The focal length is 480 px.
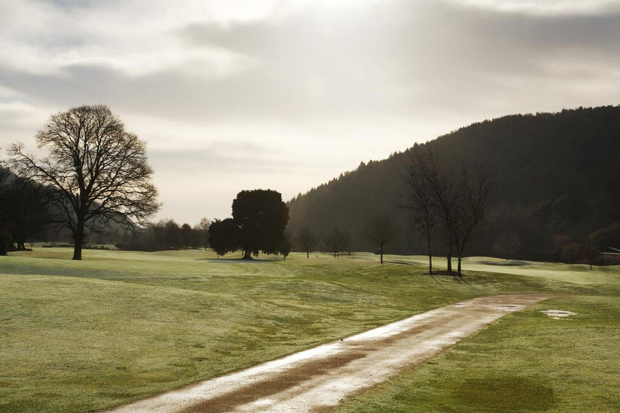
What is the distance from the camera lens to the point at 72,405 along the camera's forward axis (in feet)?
30.2

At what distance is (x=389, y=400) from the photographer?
33.3 feet

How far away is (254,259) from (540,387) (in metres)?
67.6

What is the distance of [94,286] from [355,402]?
18.0 meters

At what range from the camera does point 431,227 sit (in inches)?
2458

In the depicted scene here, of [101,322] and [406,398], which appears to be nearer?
[406,398]

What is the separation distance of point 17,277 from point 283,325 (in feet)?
47.7

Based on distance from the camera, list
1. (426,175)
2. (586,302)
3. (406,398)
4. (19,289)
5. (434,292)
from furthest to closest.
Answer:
(426,175)
(434,292)
(586,302)
(19,289)
(406,398)

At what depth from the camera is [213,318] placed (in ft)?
66.9

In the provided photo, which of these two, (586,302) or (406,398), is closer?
(406,398)

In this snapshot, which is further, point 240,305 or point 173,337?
point 240,305

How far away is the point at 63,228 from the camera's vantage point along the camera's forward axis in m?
50.3

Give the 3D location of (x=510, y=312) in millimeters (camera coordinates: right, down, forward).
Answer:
(10902, 5818, 26788)

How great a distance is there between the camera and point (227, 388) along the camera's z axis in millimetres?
10855

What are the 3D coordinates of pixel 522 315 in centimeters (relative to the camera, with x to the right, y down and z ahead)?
(1098, 568, 2546)

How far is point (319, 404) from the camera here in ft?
31.9

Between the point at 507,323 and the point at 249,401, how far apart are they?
1646cm

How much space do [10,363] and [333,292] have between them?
23335 mm

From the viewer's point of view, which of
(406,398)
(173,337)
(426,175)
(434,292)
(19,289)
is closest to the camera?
(406,398)

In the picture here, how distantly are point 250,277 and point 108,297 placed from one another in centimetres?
1804

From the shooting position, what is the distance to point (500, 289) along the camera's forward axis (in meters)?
44.0

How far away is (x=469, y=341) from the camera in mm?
18071

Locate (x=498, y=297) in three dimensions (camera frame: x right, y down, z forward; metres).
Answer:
(14.04, 6.82, 36.53)
